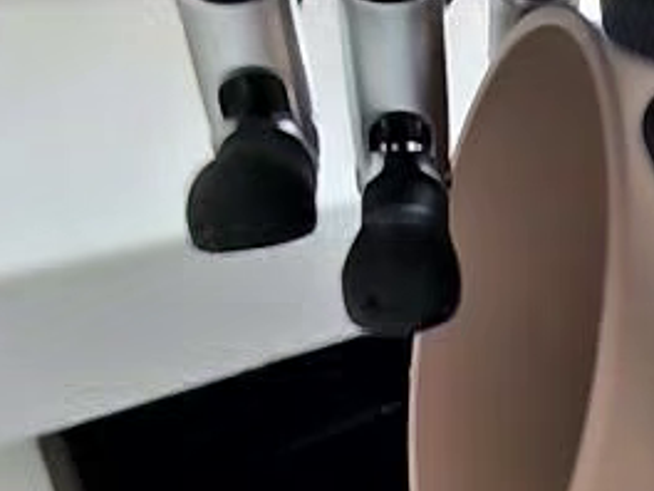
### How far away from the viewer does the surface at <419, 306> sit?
0.115 meters

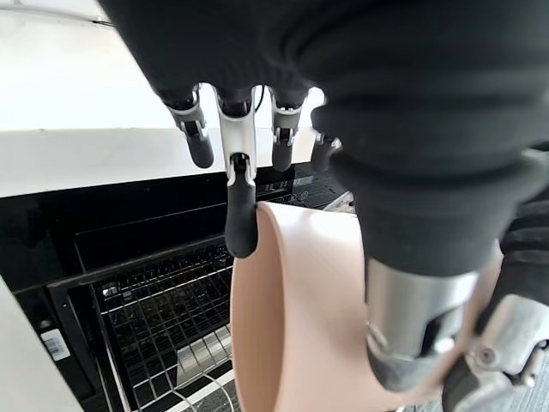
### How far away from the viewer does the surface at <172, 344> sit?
0.454 meters

